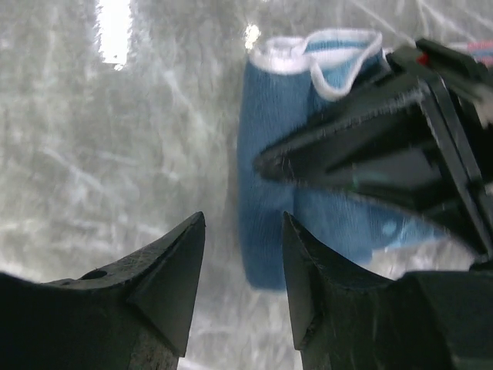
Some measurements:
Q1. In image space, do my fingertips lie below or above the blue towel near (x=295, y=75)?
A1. Below

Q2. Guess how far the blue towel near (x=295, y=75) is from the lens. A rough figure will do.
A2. 0.15 meters

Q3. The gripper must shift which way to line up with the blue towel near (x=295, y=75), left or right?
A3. Right

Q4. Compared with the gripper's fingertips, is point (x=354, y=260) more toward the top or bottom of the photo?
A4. Bottom

